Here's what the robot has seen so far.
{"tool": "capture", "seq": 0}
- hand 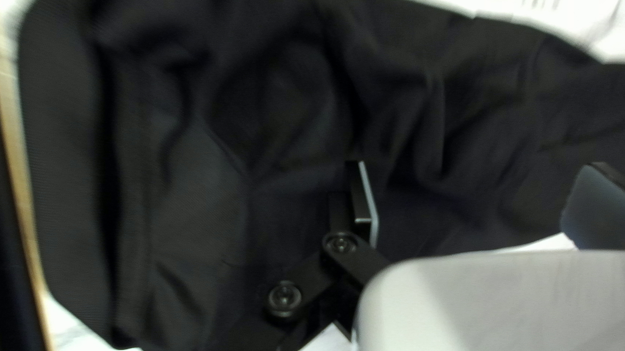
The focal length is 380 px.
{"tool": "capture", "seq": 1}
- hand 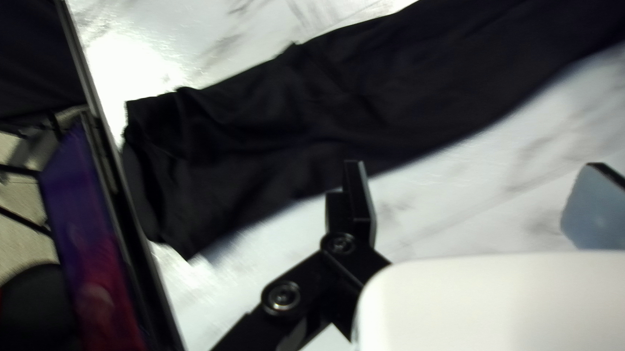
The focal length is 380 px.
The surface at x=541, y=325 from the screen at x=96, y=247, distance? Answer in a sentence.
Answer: That's roughly 59 centimetres.
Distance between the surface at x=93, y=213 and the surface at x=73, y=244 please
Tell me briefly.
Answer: 8 centimetres or so.
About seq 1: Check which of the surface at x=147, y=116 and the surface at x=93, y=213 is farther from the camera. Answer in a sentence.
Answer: I think the surface at x=93, y=213.
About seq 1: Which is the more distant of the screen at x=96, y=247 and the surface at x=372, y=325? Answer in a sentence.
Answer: The screen at x=96, y=247 lies farther out.
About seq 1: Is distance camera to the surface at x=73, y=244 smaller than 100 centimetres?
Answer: Yes
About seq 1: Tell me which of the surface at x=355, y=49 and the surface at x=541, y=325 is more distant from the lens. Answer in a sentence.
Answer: It's the surface at x=355, y=49.
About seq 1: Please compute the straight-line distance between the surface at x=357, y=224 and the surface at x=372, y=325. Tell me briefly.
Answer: Best guess: 4 centimetres.
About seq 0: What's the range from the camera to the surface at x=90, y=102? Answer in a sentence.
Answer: The camera is 15 centimetres from the surface at x=90, y=102.
